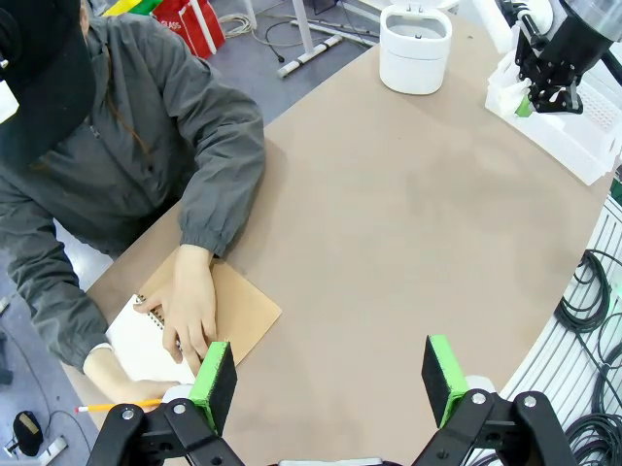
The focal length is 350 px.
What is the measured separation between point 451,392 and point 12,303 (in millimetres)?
2381

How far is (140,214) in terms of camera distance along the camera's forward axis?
628 mm

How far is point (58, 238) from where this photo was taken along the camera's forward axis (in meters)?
1.599

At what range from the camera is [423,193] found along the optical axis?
0.546m

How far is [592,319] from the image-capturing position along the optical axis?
1.755 ft

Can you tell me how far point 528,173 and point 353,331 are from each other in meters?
0.419

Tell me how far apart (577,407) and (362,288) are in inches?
20.62

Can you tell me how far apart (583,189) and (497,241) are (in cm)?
24.0

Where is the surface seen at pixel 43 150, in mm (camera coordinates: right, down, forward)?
(-403, -131, 413)

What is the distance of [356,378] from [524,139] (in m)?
0.528

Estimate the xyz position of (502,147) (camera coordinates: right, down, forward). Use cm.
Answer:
(35.8, -16.7, 56.5)

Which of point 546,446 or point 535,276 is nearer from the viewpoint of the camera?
point 546,446

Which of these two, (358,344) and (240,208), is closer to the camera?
(358,344)

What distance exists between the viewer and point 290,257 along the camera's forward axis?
0.531 m

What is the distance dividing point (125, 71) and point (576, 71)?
609 mm

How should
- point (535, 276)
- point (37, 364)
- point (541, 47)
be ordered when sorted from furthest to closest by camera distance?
1. point (37, 364)
2. point (535, 276)
3. point (541, 47)

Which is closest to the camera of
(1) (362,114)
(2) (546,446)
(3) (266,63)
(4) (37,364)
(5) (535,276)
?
(2) (546,446)

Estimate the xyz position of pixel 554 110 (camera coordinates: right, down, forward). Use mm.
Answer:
(256, -133, 286)

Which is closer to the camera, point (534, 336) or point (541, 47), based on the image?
point (541, 47)

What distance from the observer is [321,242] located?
53.4 centimetres

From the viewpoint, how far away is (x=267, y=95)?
74.97 inches

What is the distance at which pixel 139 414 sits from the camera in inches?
3.43

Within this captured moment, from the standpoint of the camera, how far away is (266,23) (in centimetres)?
223.6
